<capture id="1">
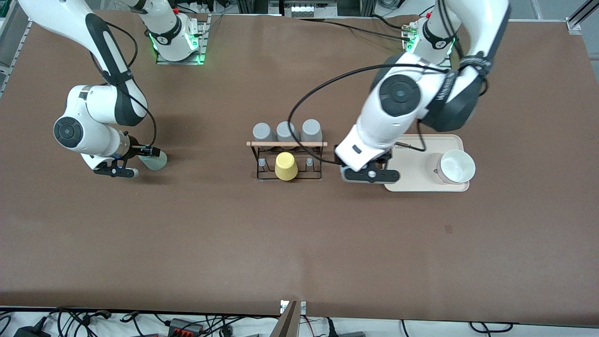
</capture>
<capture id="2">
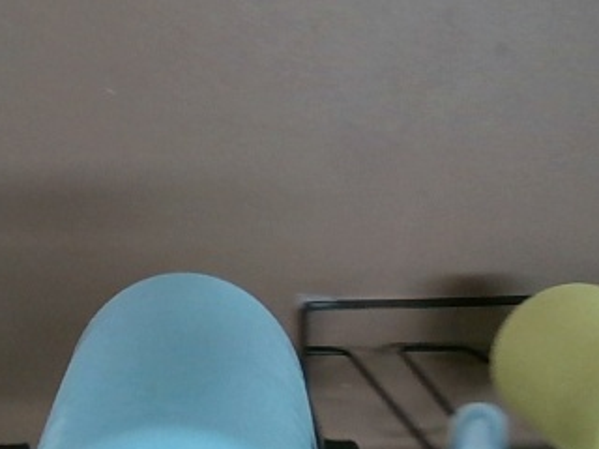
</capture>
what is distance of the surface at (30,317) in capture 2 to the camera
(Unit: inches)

15.8 inches

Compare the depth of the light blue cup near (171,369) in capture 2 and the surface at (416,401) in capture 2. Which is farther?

The surface at (416,401) in capture 2

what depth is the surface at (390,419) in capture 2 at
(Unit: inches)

17.4 inches

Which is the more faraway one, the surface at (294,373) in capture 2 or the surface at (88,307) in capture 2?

The surface at (88,307) in capture 2

